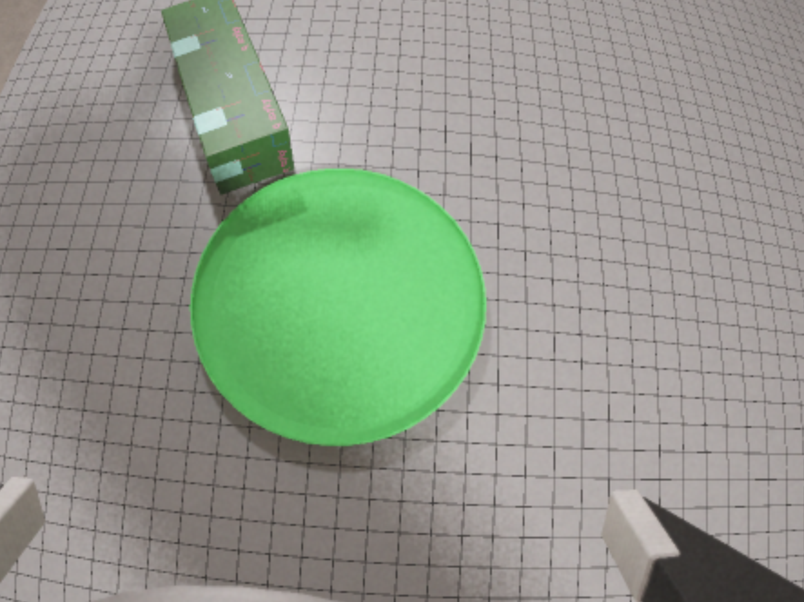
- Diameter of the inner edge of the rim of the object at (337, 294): 0.135 m
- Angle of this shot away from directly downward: 21 deg
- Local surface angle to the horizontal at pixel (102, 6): 0 deg
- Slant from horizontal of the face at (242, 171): 90 deg
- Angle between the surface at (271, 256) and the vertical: 90 deg
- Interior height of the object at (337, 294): 0.008 m
